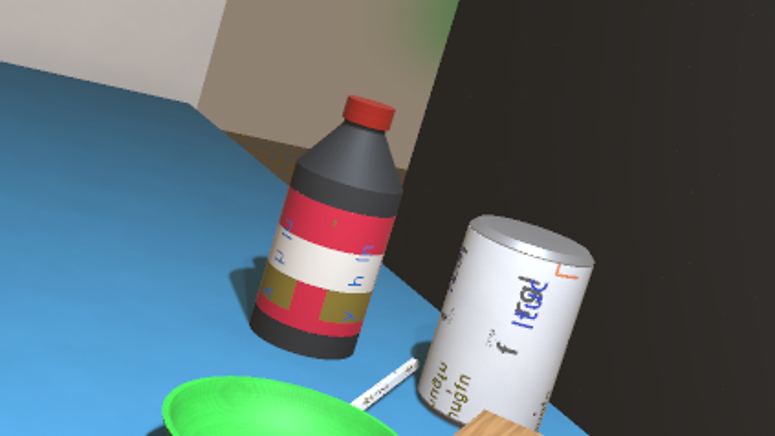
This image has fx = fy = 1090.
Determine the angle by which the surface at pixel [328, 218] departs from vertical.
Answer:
0°
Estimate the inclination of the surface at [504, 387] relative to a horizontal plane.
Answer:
90°
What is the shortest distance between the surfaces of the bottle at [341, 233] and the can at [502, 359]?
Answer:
4.8cm
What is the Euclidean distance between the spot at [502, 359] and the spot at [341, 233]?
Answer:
11.8cm
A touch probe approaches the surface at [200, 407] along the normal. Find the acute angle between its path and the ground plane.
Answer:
37°
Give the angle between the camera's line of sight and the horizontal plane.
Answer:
11°
